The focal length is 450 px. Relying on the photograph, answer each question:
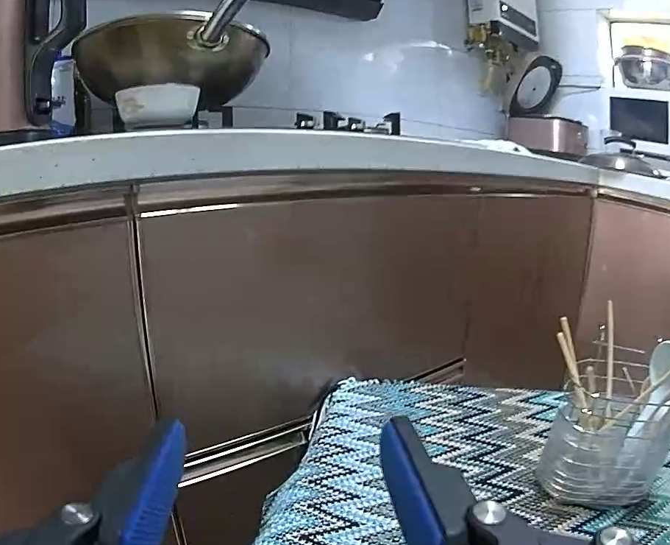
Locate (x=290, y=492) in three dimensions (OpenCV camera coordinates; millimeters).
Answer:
(-42, 221, 417)

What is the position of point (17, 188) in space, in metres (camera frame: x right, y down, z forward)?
(-0.276, -0.080, 0.322)

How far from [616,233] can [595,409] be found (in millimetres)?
908

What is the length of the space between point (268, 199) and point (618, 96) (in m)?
1.622

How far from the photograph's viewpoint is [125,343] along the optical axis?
0.424 m

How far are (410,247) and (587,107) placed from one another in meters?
1.417

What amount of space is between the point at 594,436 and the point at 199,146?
477 millimetres

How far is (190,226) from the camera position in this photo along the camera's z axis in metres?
0.444

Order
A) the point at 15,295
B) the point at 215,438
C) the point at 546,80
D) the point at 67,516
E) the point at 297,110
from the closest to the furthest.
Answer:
1. the point at 67,516
2. the point at 15,295
3. the point at 215,438
4. the point at 297,110
5. the point at 546,80

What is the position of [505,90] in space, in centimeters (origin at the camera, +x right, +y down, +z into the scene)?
(68.4, -71.7, 159.6)

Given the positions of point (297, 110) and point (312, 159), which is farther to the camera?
point (297, 110)

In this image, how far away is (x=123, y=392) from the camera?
1.418 ft

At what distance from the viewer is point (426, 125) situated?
1437 millimetres

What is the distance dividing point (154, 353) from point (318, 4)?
1016 millimetres

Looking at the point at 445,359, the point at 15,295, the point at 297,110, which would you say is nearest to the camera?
the point at 15,295

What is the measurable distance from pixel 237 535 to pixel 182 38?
2.334 ft

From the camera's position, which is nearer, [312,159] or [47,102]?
[47,102]

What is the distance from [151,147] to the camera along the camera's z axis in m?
0.395

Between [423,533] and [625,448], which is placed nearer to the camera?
[423,533]

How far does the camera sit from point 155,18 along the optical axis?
50.2 cm

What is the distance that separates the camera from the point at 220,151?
17.31 inches

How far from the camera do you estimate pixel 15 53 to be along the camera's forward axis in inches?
13.05

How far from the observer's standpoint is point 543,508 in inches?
15.03
